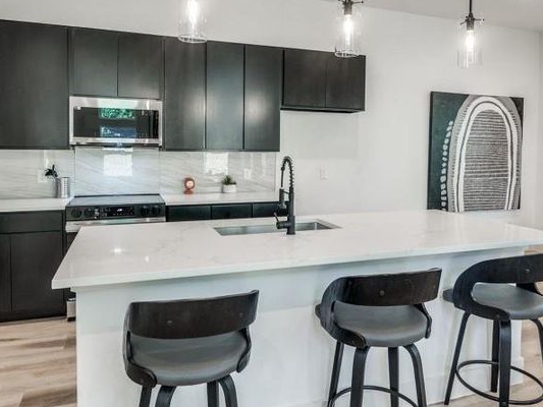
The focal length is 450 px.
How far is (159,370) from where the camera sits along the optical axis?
156 centimetres

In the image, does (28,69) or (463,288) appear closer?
(463,288)

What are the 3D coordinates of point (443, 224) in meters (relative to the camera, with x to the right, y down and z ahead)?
(1.03, 0.12, 2.69)

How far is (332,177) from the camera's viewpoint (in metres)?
4.81

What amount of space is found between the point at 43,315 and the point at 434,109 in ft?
14.7

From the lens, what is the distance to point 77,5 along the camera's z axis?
3.76 m

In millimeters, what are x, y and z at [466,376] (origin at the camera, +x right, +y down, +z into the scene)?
(1107, 979, 2629)

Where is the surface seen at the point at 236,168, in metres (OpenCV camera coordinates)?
(-0.34, -0.36, 4.40)

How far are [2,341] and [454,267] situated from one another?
3.01 m

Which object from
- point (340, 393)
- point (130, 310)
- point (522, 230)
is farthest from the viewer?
point (522, 230)

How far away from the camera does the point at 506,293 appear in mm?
2359

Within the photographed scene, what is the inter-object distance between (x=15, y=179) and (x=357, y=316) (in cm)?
315

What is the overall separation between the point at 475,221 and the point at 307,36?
8.74ft

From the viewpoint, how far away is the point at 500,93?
5574mm

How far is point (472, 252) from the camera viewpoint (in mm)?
2491

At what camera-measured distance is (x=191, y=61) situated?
12.4ft

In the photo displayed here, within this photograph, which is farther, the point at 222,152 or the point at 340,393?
the point at 222,152

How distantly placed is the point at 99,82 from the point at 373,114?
9.43 ft

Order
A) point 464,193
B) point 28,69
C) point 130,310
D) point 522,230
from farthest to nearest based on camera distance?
point 464,193 → point 28,69 → point 522,230 → point 130,310

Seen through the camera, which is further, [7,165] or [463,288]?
[7,165]

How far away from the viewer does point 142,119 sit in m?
3.71

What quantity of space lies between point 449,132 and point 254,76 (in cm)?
264

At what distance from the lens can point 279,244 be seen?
2130 millimetres
